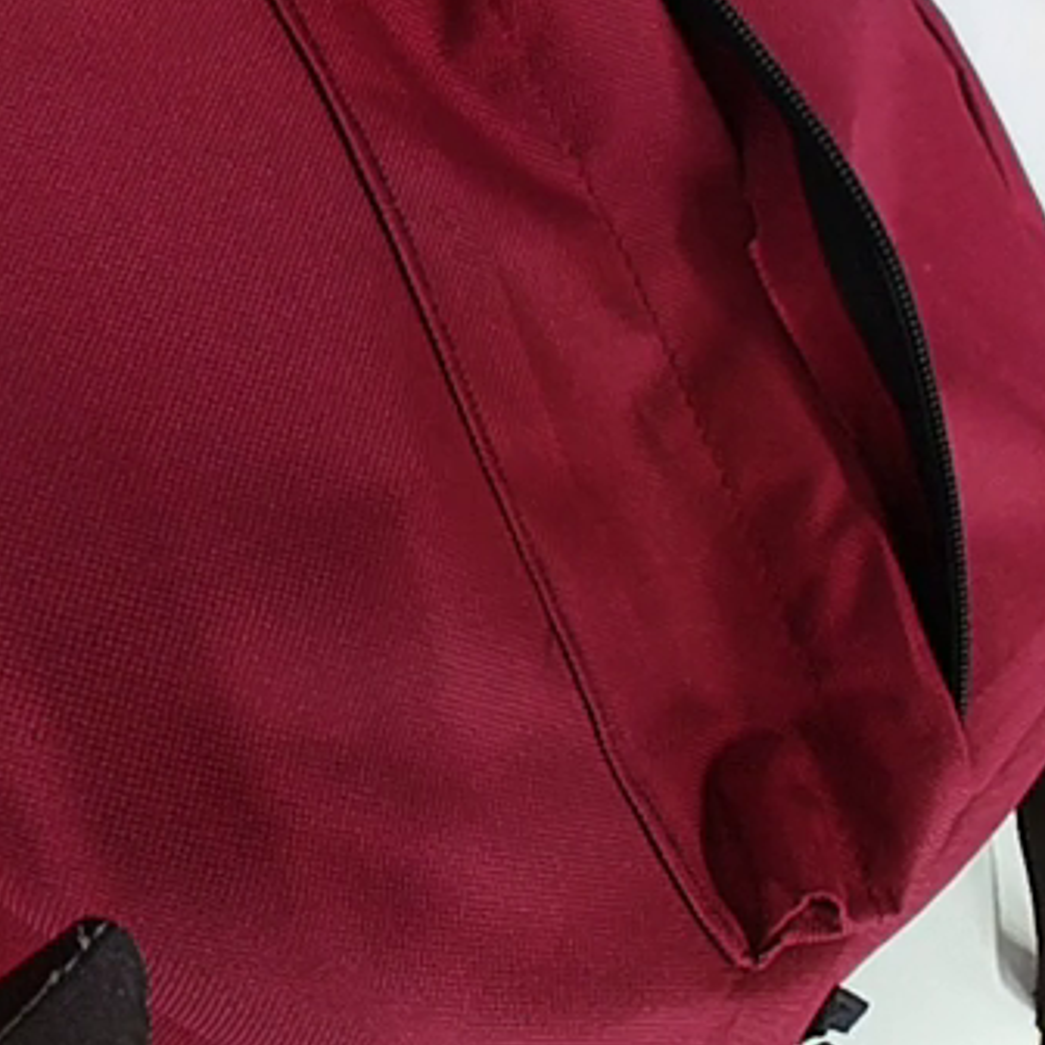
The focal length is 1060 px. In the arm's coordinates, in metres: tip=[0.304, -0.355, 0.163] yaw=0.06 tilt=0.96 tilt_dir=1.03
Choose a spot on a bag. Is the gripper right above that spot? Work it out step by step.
Bag: at (377, 449)
Where the gripper would land: (333, 901)
Gap right in the picture ≈ 0.004 m
Gap up in the picture ≈ 0.069 m
Picture right, in the arm's axes = (cos(yaw), sin(yaw)) = (cos(0.06), sin(0.06)) = (0.998, 0.060)
Picture up, in the arm's axes = (-sin(yaw), cos(yaw)) = (-0.060, 0.998)
Move = gap right * picture right + gap up * picture up = 0.004 * (0.998, 0.060) + 0.069 * (-0.060, 0.998) = (0.000, 0.069) m
New position = tip + move = (0.304, -0.355) + (0.000, 0.069) = (0.304, -0.286) m
Length of the move = sqrt(0.000^2 + 0.069^2) = 0.069 m
Lined up (within 0.02 m)? 0.069 >= 0.02, so no
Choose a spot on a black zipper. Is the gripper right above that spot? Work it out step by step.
Black zipper: at (897, 343)
Where the gripper would land: (333, 901)
Gap right in the picture ≈ 0.083 m
Gap up in the picture ≈ 0.093 m
Picture right, in the arm's axes = (cos(yaw), sin(yaw)) = (cos(0.06), sin(0.06)) = (0.998, 0.060)
Picture up, in the arm's axes = (-sin(yaw), cos(yaw)) = (-0.060, 0.998)
Move = gap right * picture right + gap up * picture up = 0.083 * (0.998, 0.060) + 0.093 * (-0.060, 0.998) = (0.077, 0.098) m
New position = tip + move = (0.304, -0.355) + (0.077, 0.098) = (0.381, -0.257) m
Length of the move = sqrt(0.077^2 + 0.098^2) = 0.125 m
Lined up (within 0.02 m)? 0.125 >= 0.02, so no
